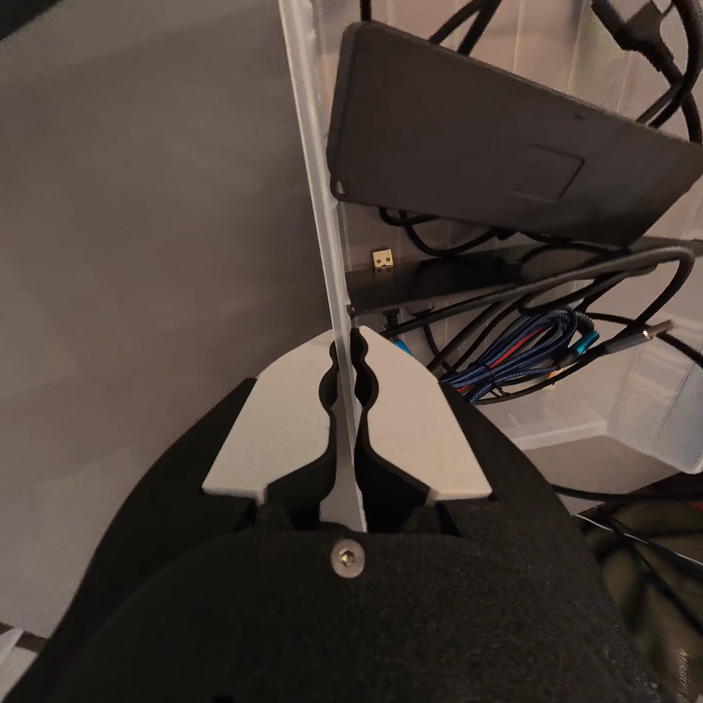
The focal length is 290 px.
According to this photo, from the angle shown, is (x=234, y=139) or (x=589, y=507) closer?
(x=234, y=139)

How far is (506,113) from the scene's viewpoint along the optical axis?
0.101m

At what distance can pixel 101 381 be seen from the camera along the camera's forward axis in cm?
21.1

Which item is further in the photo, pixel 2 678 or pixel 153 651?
pixel 2 678

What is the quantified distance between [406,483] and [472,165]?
113 mm

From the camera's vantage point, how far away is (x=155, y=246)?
178mm

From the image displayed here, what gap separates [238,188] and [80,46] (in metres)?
0.084

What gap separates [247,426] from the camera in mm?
78

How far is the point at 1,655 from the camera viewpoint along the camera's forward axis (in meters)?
1.421

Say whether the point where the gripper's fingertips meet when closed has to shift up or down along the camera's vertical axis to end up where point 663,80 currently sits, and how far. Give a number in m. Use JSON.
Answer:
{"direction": "up", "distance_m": 0.147}

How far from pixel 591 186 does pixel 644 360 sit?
174 millimetres

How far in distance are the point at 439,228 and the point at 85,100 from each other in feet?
0.653

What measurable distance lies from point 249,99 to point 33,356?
212 mm

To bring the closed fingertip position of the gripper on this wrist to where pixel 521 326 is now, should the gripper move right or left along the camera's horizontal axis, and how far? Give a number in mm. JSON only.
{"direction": "right", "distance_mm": 115}

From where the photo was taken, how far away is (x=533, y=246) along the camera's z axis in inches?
6.51

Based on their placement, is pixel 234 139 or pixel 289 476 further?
pixel 234 139

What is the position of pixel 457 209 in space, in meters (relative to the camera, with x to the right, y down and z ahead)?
(0.043, -0.058, 0.120)

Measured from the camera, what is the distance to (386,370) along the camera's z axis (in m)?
0.100

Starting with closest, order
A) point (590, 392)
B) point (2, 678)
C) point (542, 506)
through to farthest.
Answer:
1. point (542, 506)
2. point (590, 392)
3. point (2, 678)

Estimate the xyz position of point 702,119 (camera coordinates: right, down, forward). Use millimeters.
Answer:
(212, -140, 178)

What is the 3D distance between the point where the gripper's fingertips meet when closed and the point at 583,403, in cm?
25.6

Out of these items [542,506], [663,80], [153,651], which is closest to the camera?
[153,651]

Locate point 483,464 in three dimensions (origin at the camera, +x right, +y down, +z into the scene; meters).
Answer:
(0.031, 0.027, 0.069)

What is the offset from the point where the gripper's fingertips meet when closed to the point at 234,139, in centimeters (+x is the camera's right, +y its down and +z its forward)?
(-6.3, -10.7, 1.6)

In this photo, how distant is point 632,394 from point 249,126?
1.072 feet

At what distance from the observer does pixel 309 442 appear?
0.074 metres

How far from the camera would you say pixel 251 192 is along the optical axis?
17.3 cm
